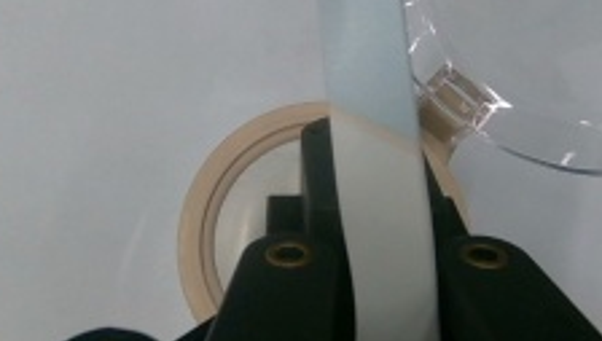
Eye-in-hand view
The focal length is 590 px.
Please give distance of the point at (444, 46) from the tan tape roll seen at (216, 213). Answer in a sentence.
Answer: The real-world distance between the point at (444, 46) and the tan tape roll seen at (216, 213) is approximately 7.4 cm.
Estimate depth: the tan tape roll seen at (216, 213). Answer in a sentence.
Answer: The tan tape roll seen at (216, 213) is at a depth of 15.8 cm.
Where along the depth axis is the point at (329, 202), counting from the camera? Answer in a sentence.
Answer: Along the camera's viewing axis, the point at (329, 202) is 9.0 cm out.
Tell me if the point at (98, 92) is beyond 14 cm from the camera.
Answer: Yep
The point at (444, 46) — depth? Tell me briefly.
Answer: The point at (444, 46) is at a depth of 14.8 cm.
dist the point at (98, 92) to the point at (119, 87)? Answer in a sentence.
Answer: The actual distance between the point at (98, 92) and the point at (119, 87) is close to 1.0 cm.
